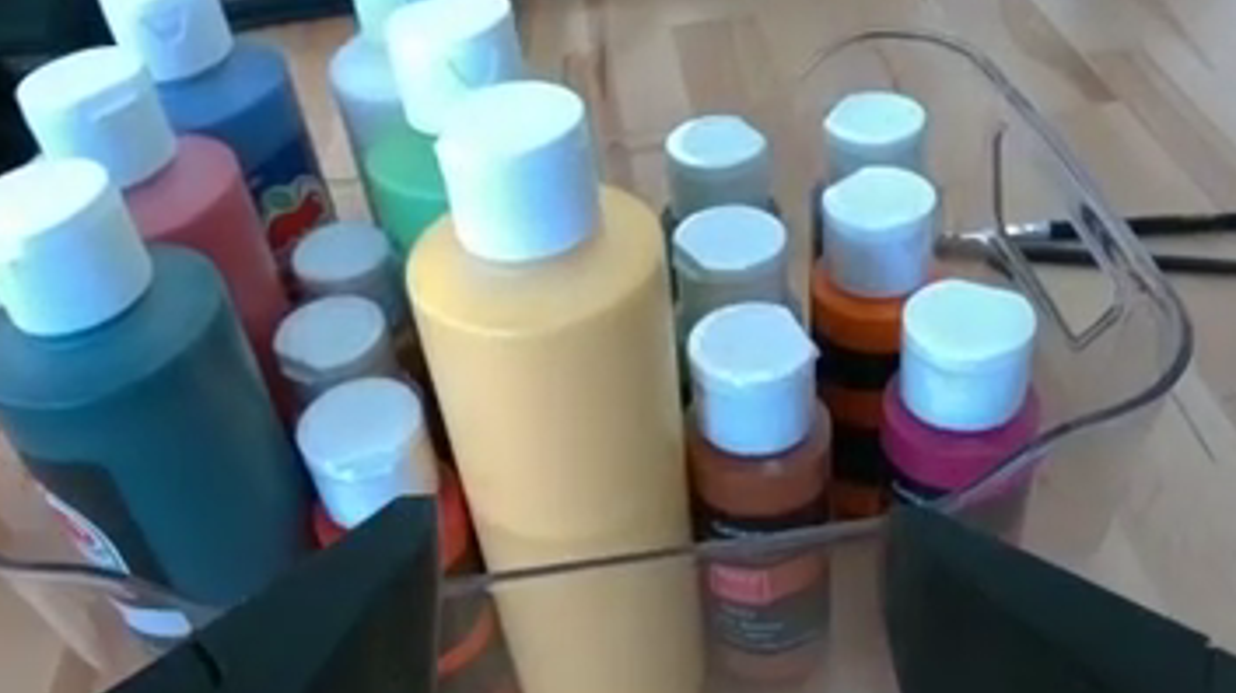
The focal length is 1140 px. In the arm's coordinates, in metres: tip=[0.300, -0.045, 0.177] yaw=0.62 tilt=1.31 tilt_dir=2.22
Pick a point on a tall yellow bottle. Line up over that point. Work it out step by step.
Tall yellow bottle: pixel (558, 414)
Spot straight below the gripper: below the image
Offset right in the image ≈ -0.017 m
Offset up in the image ≈ 0.088 m
Image right, in the arm's axes = (cos(yaw), sin(yaw)) = (cos(0.62), sin(0.62)) = (0.814, 0.581)
Image up, in the arm's axes = (-sin(yaw), cos(yaw)) = (-0.581, 0.814)
Move = offset right × image right + offset up × image up = -0.017 × (0.814, 0.581) + 0.088 × (-0.581, 0.814) = (-0.065, 0.062) m
New position = tip + move = (0.300, -0.045) + (-0.065, 0.062) = (0.235, 0.017) m
Length of the move = √((-0.065)² + 0.062²) = 0.090 m
Lined up before moving (within 0.02 m)? 0.090 ≥ 0.02, so no
